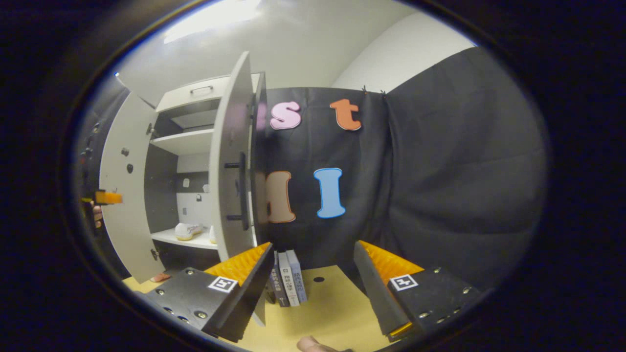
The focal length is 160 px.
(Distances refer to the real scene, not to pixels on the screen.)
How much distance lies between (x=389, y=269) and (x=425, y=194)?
81.9 centimetres

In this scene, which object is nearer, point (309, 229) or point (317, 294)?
point (317, 294)

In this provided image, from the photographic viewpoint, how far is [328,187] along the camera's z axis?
875 mm

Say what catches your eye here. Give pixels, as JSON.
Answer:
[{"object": "wooden table", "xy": [332, 313]}]

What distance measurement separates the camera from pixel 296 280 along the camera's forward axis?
18.33 inches

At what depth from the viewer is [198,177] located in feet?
2.128

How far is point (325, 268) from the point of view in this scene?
82.1cm

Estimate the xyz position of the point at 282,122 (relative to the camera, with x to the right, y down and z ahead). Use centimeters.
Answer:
(-19.4, -40.1, 89.3)

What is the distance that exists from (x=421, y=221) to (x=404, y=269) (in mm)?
843

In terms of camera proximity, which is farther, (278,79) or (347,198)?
(278,79)

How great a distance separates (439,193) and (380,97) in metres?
0.919

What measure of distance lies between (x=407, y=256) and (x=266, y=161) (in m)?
1.081

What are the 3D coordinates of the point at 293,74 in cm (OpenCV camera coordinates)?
(-31.3, -186.2, 189.4)

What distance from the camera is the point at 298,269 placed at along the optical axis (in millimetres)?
470

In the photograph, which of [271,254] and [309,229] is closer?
[271,254]

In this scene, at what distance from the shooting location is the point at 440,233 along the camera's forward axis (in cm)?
56.3

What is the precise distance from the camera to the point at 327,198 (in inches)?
34.20

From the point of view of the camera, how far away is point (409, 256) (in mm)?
728
